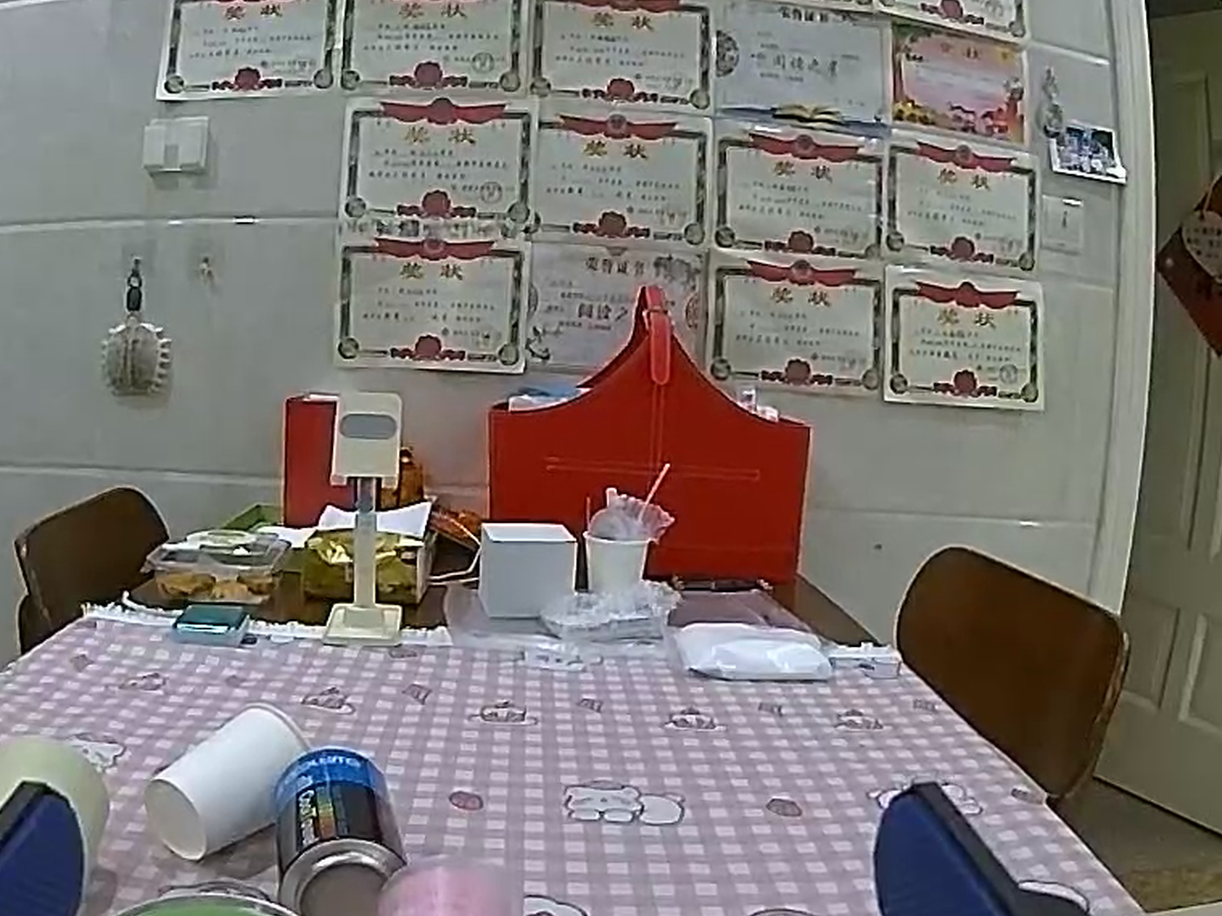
Should a planner that only sees the right half of the picture be able to grasp the white paper cup @ [214, 796]?
no
Which has fewer pixel columns between it and the image's left edge: the white paper cup @ [214, 796] or the pink cup @ [456, 911]?
the white paper cup
